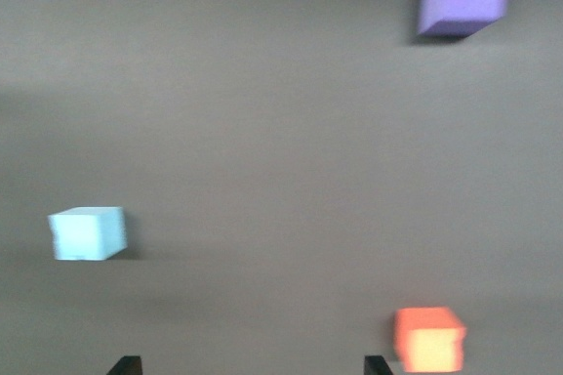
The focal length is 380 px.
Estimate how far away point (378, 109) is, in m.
0.472
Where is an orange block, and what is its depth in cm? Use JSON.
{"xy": [429, 339], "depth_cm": 48.1}
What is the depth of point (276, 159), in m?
0.495
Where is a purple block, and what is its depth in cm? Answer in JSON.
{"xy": [459, 15], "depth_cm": 39.3}
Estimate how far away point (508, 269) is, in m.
0.513
